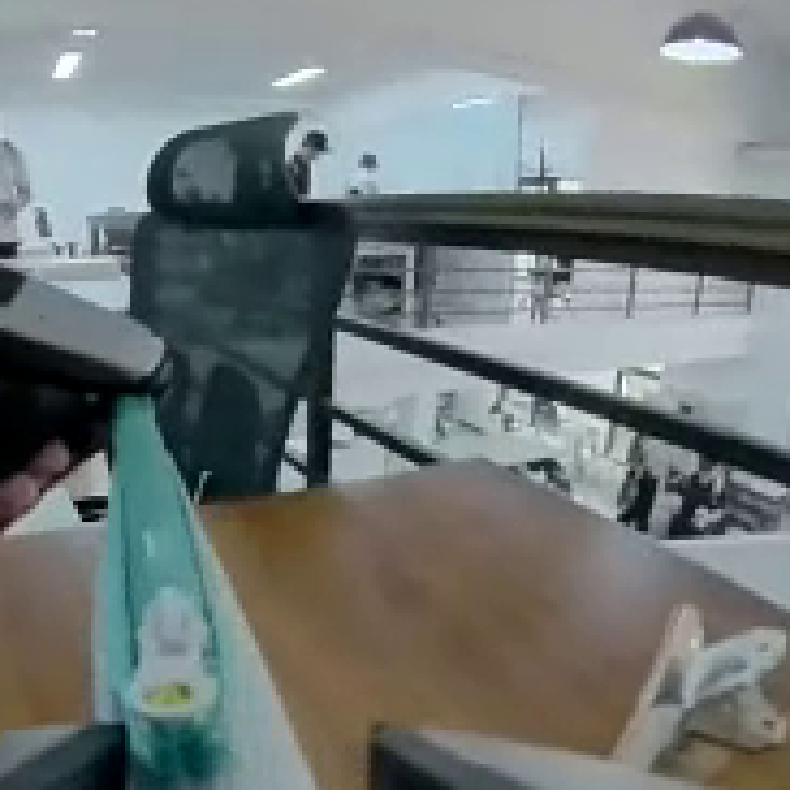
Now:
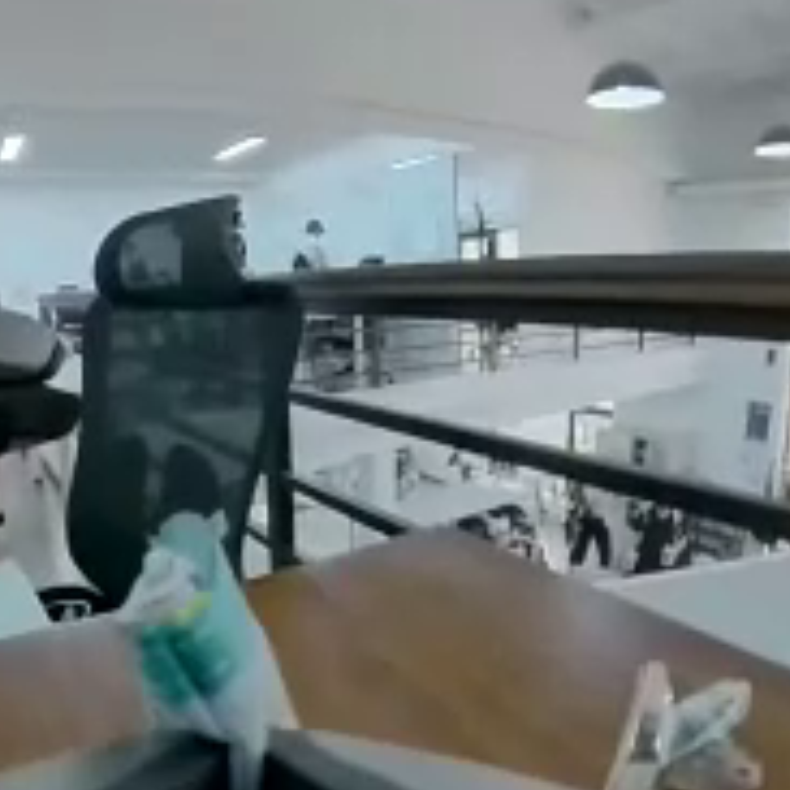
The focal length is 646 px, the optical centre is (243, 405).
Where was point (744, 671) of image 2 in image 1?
[780, 623]
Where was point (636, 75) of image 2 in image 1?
[714, 29]
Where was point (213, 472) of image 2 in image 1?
[254, 397]
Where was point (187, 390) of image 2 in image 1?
[232, 319]
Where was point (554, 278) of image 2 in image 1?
[616, 214]
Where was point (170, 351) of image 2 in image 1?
[217, 275]
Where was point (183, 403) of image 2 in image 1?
[227, 331]
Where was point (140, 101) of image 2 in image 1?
[199, 23]
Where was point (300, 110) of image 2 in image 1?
[363, 41]
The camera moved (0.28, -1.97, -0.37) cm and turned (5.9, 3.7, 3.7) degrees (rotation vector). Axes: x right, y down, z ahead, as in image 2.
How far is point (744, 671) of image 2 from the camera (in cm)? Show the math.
Match in image 1: (780, 623)
Lens distortion: too large to triangulate
Estimated depth ≈ 37.5 cm
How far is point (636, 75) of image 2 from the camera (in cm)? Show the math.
Match in image 1: (714, 29)
Lens distortion: too large to triangulate
Estimated depth ≈ 358.4 cm
